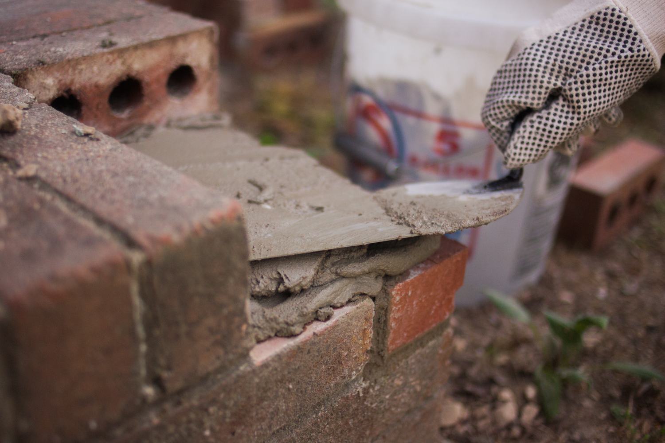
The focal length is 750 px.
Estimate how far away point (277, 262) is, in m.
0.61
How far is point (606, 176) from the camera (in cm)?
117.5
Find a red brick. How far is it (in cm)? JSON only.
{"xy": [425, 294], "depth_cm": 66.5}
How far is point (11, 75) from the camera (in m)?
0.66
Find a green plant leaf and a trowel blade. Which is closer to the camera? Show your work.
Green plant leaf: at (549, 391), depth ≈ 85.2 cm
Trowel blade: at (447, 204), depth ≈ 65.8 cm
Comparison: 65.8 < 85.2
Closer to the camera: trowel blade
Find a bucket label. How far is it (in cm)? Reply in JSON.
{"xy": [416, 134], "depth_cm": 94.0}
